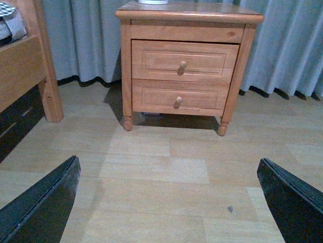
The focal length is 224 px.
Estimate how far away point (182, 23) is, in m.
0.731
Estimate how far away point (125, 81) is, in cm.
84.6
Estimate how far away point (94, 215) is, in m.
0.633
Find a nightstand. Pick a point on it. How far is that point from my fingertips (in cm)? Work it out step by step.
Where the fingertips would meet: at (167, 166), depth ≈ 10.2 cm
Nightstand: at (188, 32), depth ≈ 74.4 cm
Forward = object depth − fingertip depth = 74.4 − 10.2 = 64.2 cm
Right of the fingertips ≈ 12.7 cm
Down from the fingertips ≈ -31.0 cm
Straight-line distance = √(forward² + right² + down²) = √(64.2² + 12.7² + (-31.0)²) = 72.4 cm
